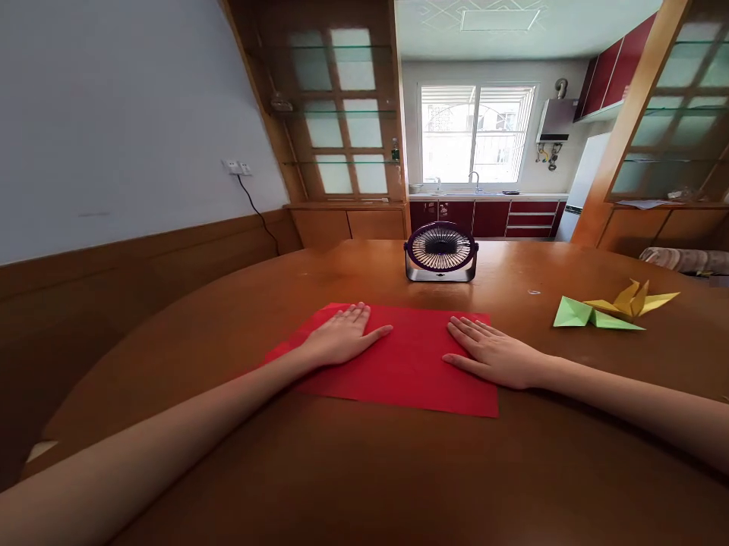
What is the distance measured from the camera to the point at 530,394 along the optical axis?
0.742ft

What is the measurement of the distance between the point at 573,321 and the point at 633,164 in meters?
2.016

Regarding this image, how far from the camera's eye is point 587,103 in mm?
2134

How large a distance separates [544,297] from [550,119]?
3795mm

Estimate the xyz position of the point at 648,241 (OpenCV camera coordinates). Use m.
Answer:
(2.032, -0.314, 1.279)

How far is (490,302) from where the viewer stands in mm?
425

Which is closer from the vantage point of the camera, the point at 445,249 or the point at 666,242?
the point at 445,249

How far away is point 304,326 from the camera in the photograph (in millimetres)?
437

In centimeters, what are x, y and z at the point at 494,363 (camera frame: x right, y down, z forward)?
(14.8, 14.1, 25.0)

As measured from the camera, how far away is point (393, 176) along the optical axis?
1821 millimetres

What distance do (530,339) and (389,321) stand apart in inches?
8.86

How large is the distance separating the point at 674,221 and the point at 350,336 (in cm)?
242.3

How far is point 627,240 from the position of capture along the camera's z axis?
129.3 centimetres

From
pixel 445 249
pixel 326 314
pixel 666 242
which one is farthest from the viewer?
pixel 666 242

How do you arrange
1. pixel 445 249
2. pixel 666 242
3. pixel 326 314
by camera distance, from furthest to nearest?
1. pixel 666 242
2. pixel 445 249
3. pixel 326 314

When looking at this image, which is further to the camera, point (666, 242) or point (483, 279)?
point (666, 242)

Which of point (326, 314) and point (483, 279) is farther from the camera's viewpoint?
point (483, 279)

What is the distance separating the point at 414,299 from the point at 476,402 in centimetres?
27.2

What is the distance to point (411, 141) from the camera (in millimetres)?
2394

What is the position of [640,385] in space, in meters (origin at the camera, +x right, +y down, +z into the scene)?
(0.252, 0.142, 0.164)

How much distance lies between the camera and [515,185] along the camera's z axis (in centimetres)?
295.3

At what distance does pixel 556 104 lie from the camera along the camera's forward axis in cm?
233.6

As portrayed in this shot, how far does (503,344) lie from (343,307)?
285mm
